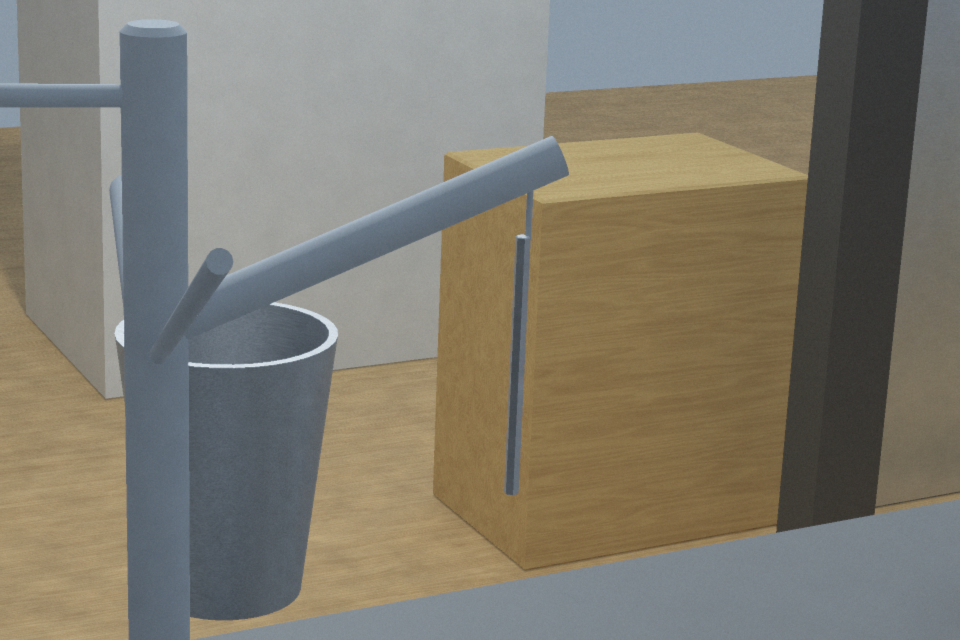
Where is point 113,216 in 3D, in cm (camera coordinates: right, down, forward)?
(-11.6, -3.3, 65.3)

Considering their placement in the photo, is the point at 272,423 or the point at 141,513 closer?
the point at 141,513

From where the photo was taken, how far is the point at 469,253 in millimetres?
2793

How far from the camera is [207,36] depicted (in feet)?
10.527

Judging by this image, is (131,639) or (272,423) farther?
(272,423)

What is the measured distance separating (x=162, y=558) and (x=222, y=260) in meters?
0.205

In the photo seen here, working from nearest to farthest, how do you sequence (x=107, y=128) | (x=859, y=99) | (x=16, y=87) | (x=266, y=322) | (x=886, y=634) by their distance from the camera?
(x=16, y=87) < (x=266, y=322) < (x=886, y=634) < (x=859, y=99) < (x=107, y=128)

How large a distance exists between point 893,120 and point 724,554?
171.6 centimetres

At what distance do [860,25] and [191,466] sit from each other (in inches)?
74.55

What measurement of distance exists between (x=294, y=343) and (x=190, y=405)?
0.068 metres

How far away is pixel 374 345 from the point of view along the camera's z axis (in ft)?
11.500

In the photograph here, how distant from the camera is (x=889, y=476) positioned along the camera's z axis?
2996 mm

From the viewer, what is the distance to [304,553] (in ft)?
2.375

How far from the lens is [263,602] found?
711mm

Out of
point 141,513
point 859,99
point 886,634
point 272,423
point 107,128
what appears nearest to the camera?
point 141,513

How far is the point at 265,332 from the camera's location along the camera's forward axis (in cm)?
73.8

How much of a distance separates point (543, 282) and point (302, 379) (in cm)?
194.9

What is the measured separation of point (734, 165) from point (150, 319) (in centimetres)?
232.0

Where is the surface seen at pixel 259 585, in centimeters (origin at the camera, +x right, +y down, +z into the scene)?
(-7.6, 9.1, 70.7)

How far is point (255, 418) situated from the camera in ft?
2.227

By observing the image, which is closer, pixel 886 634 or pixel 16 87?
pixel 16 87

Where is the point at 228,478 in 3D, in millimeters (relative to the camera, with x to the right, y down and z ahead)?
(-84, 53, 686)

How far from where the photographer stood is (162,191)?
53.6 centimetres
